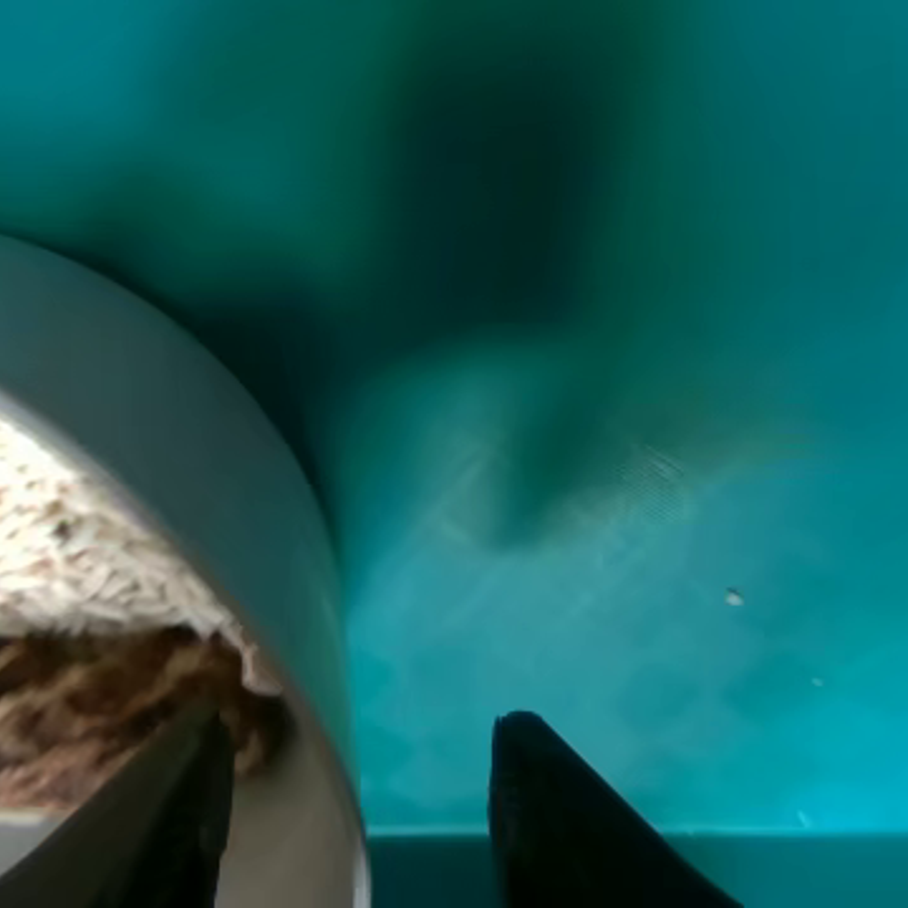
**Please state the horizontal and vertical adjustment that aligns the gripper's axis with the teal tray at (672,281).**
Right: 3.6 cm; up: 4.9 cm

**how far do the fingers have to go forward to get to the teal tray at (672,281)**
Around 2.1 cm

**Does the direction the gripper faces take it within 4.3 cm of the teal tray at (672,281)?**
Nope

